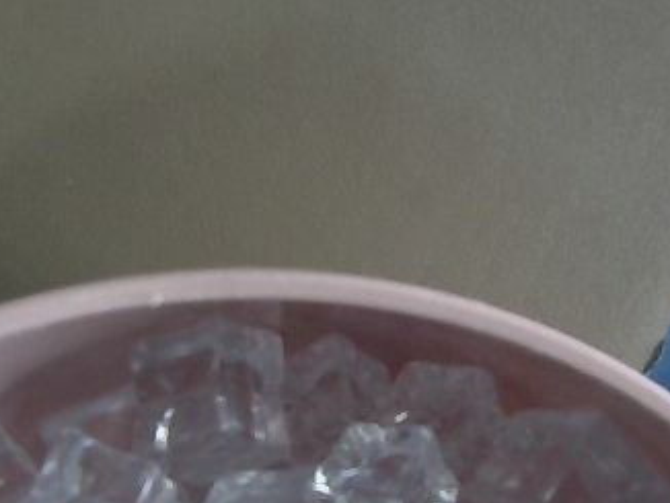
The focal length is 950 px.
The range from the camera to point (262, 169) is 216 millimeters.
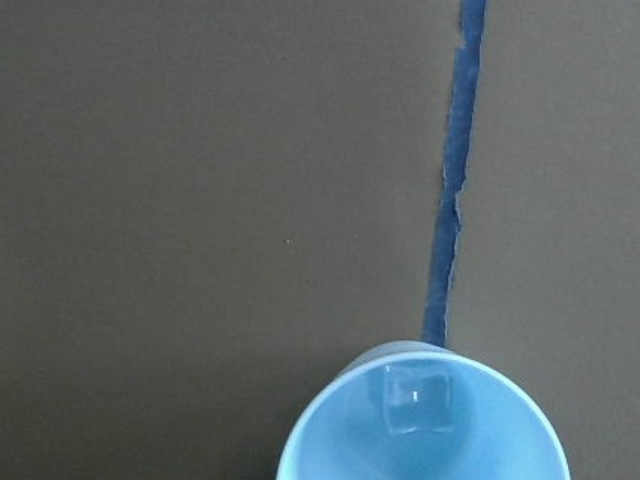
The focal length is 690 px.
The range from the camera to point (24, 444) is 271 millimeters.
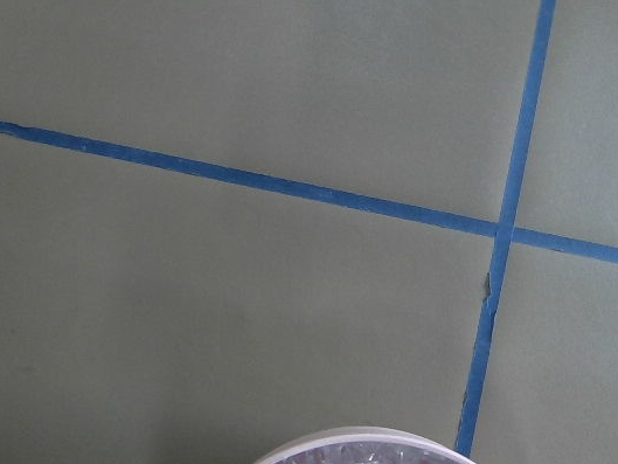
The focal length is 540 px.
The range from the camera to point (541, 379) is 355 millimeters.
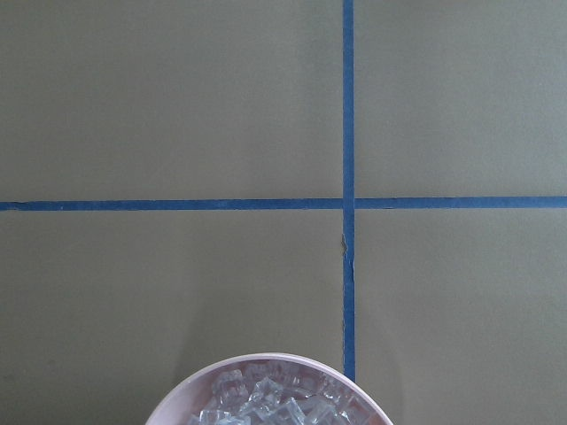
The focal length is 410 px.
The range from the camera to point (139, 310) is 396 millimeters.
